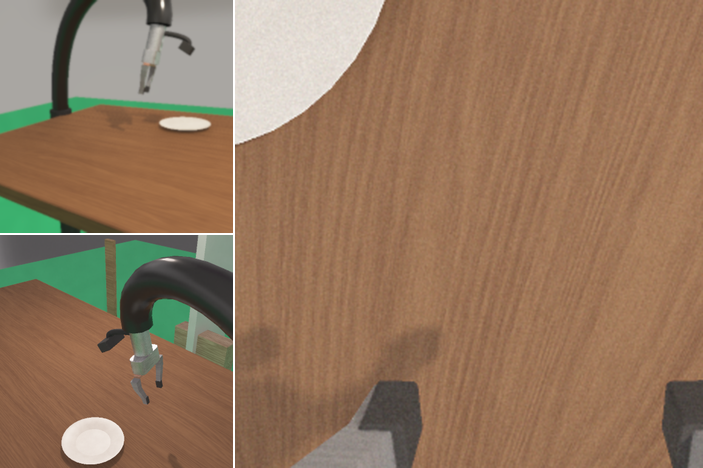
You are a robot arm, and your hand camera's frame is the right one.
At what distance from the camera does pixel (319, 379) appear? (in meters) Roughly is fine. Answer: Measured from the camera, pixel (319, 379) is 0.31 meters away.
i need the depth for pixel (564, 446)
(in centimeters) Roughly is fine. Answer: From the viewpoint of this photo, pixel (564, 446) is 33 centimeters away.
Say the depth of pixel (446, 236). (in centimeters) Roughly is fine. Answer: Pixel (446, 236) sits 27 centimeters from the camera.
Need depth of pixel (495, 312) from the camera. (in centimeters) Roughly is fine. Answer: From where the picture was taken, pixel (495, 312) is about 29 centimeters away.
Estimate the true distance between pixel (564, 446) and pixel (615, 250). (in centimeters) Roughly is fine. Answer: From pixel (564, 446) to pixel (615, 250) it is 12 centimeters.
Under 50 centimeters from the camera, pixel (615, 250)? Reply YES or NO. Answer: YES
